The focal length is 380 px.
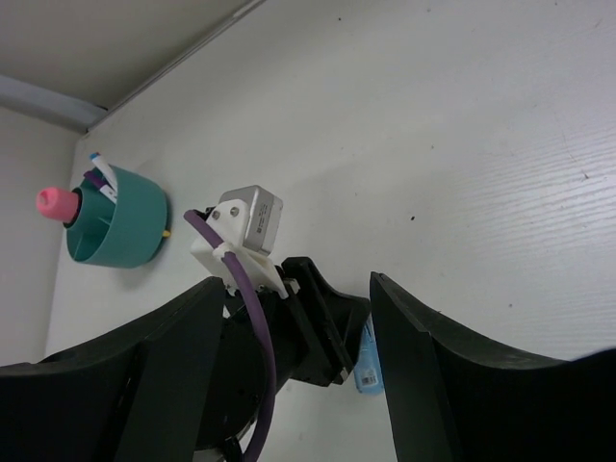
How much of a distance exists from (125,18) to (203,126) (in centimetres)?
25.5

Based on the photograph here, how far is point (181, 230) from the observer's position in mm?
561

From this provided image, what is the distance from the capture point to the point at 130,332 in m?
0.089

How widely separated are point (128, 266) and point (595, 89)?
577mm

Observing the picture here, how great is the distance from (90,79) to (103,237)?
477mm

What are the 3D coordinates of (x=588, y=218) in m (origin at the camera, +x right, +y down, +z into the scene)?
(0.200, -0.011, 0.270)

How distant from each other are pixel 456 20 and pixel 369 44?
9.6 cm

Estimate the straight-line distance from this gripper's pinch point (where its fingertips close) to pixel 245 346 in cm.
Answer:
4.7

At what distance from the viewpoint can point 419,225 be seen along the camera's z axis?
1.133ft

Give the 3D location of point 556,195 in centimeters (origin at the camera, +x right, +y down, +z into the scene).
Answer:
(18.7, -2.9, 28.4)

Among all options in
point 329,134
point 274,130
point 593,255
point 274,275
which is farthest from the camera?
point 274,130

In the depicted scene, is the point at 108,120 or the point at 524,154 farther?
the point at 108,120

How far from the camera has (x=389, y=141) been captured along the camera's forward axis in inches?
15.04

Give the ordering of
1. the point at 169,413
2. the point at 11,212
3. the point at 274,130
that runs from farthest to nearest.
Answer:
the point at 11,212 > the point at 274,130 > the point at 169,413

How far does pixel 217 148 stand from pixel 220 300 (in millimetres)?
449

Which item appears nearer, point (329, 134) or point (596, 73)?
point (596, 73)

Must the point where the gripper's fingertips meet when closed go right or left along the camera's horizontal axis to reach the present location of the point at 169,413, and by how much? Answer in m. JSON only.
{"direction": "left", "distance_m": 0.029}

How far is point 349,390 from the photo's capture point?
0.351 metres

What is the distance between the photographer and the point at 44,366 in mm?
65

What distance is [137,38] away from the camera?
0.694 meters

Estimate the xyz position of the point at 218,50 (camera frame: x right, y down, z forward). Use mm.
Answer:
(-146, -294, 607)

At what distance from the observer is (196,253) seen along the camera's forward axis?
0.782ft

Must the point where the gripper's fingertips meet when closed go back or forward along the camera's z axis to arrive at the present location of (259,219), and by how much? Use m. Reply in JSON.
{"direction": "forward", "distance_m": 0.085}

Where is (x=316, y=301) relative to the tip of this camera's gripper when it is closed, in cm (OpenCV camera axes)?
(1.0, 2.8, 11.6)

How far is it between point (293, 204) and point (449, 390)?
1.254 feet

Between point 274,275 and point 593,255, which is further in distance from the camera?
point 593,255

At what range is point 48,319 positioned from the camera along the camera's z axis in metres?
0.783
